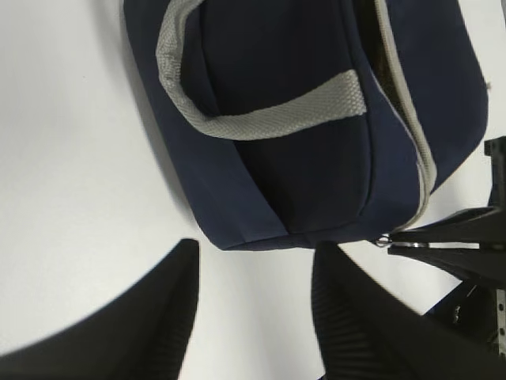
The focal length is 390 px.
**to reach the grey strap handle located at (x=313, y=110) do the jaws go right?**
Yep.

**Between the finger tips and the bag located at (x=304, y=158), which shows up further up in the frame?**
The bag located at (x=304, y=158).

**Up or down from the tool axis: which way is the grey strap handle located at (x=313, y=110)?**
Up.

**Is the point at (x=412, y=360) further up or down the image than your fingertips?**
Down.

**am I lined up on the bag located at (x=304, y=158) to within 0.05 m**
Yep.

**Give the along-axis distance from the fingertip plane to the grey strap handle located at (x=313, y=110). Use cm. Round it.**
About 7 cm.

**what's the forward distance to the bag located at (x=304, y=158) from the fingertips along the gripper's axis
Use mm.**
About 89 mm.

